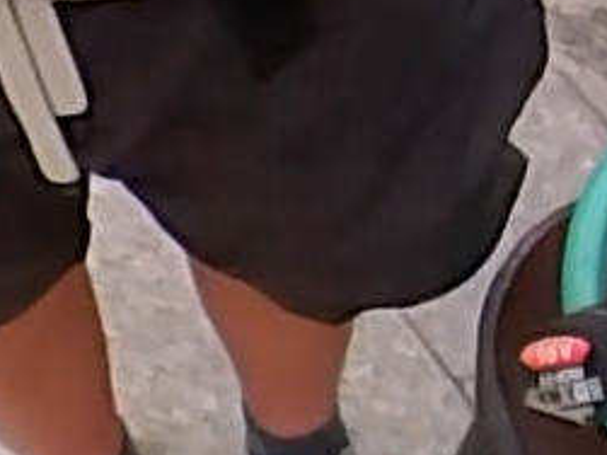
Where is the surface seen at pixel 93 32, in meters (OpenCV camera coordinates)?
(-0.086, -0.080, 0.642)

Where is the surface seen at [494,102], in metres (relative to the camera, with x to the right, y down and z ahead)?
(0.108, -0.071, 0.863)

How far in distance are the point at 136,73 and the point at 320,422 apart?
0.64m

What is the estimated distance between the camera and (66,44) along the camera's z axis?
643 millimetres

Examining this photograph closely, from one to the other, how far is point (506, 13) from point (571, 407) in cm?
24.1

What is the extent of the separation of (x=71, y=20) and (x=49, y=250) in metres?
0.34

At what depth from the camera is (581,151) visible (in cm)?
158.3

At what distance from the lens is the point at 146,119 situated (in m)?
0.70

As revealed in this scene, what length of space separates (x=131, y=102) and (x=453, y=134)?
0.731 feet

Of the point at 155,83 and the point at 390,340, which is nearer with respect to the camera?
the point at 155,83

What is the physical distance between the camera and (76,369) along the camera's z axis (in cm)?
112.7

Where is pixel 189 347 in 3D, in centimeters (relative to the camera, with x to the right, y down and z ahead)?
(-10.7, 11.3, 147.7)

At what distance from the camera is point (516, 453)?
930 millimetres

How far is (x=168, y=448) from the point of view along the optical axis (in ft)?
4.74

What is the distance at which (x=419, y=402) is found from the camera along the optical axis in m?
1.44

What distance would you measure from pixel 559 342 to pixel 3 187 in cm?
29.9

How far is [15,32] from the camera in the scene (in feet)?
2.07

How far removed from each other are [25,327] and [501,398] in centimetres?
33.7

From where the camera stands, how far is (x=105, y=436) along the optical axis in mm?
1246
